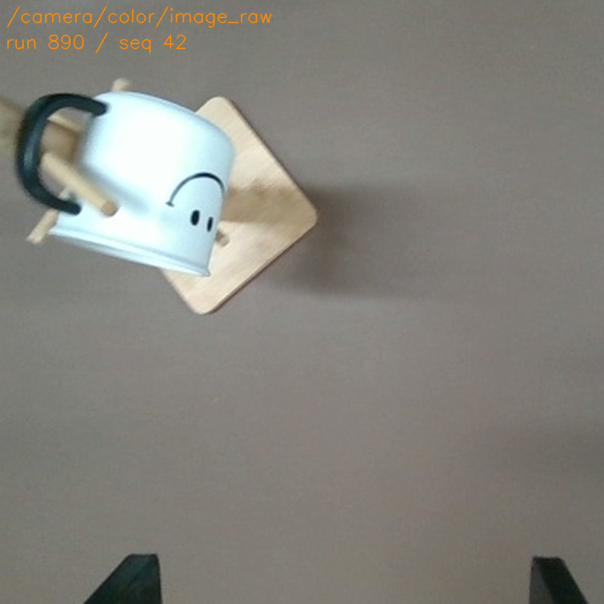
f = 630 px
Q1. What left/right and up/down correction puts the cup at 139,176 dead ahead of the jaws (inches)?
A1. 5 left, 6 up

